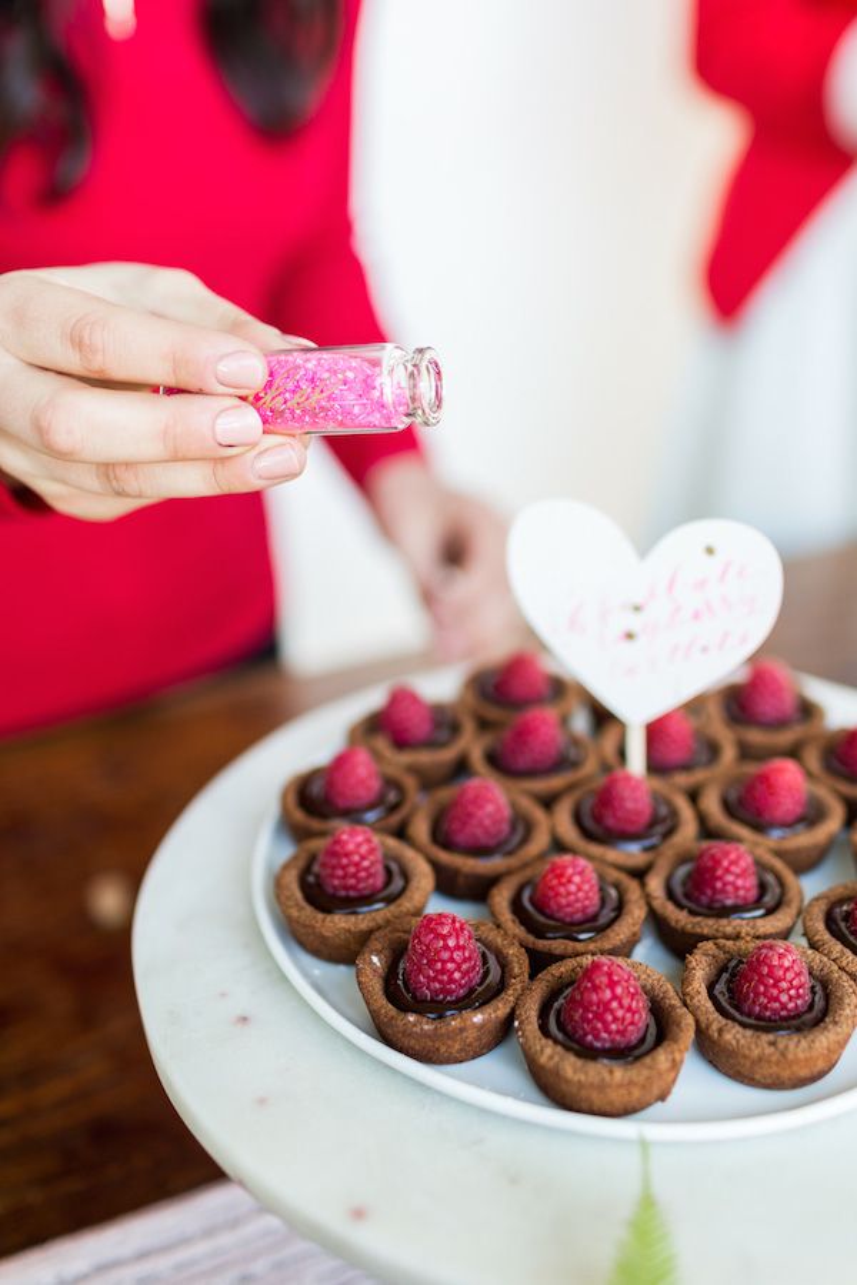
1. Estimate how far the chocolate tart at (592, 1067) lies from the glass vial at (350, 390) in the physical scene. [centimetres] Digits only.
17.6
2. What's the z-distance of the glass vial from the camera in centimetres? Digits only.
44.1
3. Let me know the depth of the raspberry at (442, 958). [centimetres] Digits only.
46.2
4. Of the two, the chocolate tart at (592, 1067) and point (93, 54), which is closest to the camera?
chocolate tart at (592, 1067)
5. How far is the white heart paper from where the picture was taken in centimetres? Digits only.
52.6
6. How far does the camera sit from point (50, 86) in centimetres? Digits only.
58.7
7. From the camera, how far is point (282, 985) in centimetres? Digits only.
48.8
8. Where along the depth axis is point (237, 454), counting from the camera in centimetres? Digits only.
43.9
